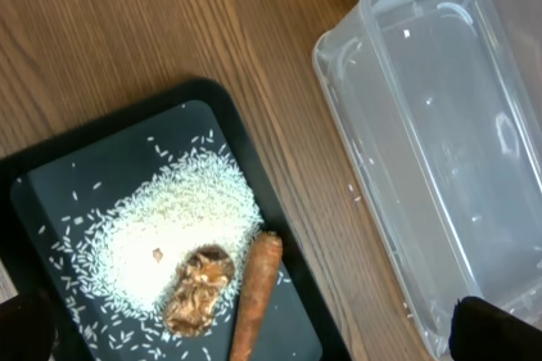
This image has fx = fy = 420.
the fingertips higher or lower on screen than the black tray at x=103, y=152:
lower
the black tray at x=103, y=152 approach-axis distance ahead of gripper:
223 mm
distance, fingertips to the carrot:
233 mm
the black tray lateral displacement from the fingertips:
left: 117 mm
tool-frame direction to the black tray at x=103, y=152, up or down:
down
